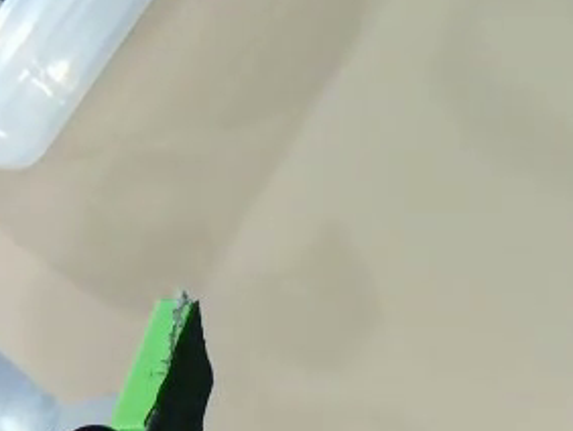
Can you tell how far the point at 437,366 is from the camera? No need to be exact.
Close to 0.33 m.
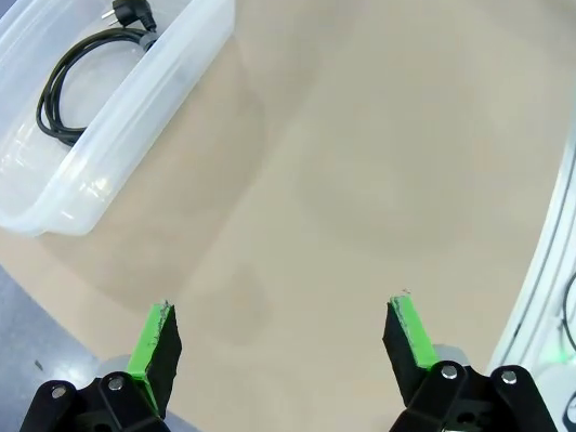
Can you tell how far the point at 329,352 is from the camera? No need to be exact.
Close to 0.33 m.
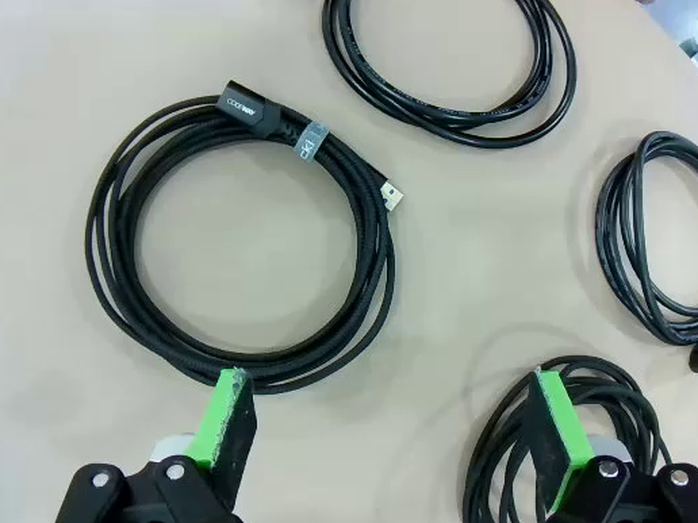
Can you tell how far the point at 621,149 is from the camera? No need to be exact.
Close to 0.29 m.
